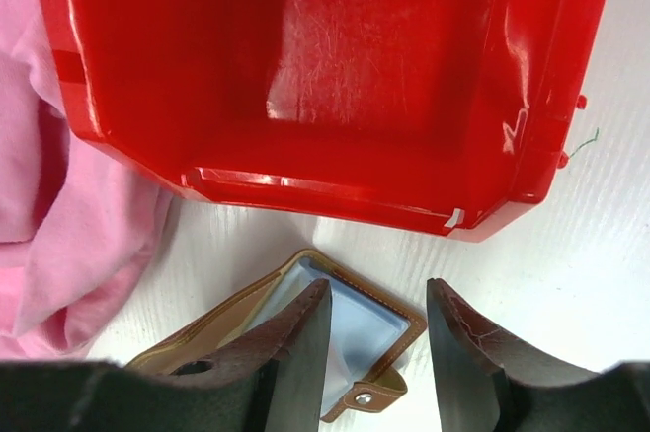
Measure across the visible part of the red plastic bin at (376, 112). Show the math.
Actual size ~ 12.1 cm
Edges: (68, 120), (570, 120)
Size in the image = 570 - 68 = 502 px
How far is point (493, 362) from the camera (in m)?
0.076
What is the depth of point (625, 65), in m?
0.160
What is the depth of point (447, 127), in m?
0.176
